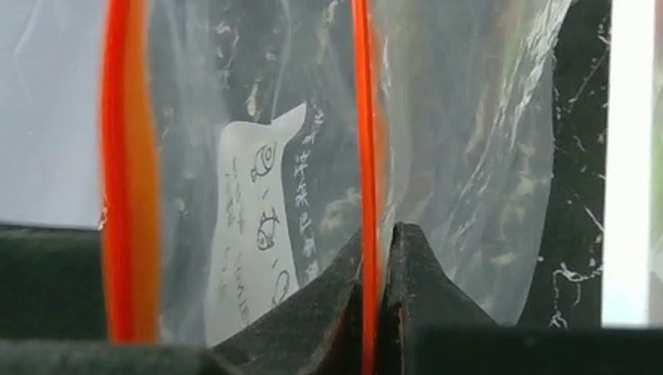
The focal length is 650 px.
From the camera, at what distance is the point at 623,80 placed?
235 mm

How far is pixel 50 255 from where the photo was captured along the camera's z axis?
0.158 m

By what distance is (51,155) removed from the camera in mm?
612

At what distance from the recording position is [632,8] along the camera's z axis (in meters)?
0.237

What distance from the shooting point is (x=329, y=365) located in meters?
0.077

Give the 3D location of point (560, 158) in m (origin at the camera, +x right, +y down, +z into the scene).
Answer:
(0.142, -0.018, 0.388)

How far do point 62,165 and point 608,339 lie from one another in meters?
0.643

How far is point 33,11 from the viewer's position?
572 mm

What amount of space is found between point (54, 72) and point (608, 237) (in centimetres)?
51.4

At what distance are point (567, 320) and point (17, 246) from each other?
1.016 feet

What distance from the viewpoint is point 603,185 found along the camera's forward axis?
1.219 ft

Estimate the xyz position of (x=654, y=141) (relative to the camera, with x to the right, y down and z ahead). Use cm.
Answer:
(12.3, -1.7, 23.3)

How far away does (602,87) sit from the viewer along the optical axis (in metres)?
0.378

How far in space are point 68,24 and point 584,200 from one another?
18.34 inches
